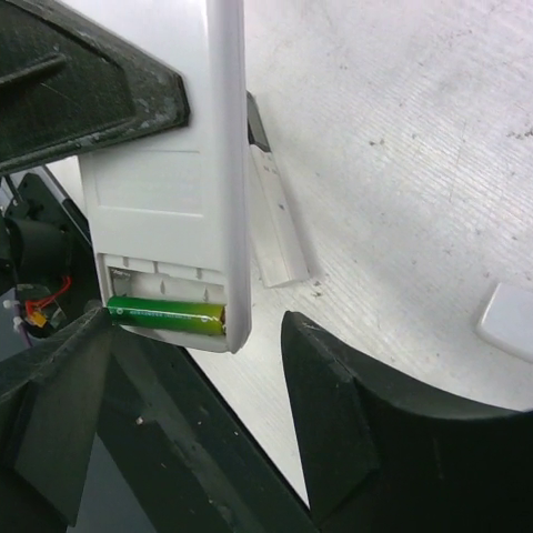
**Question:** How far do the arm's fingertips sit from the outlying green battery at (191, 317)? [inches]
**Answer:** 0.5in.

